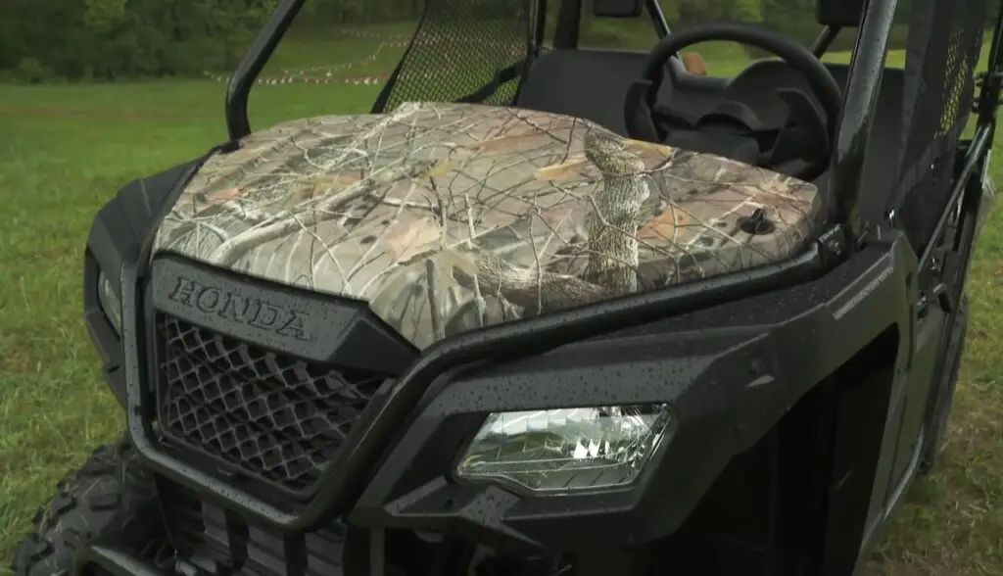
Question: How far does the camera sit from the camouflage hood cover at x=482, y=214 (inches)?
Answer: Approx. 82.5 in

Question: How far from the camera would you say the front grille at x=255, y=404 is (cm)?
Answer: Approx. 203.2 cm

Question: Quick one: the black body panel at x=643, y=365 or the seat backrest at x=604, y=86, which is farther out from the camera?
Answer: The seat backrest

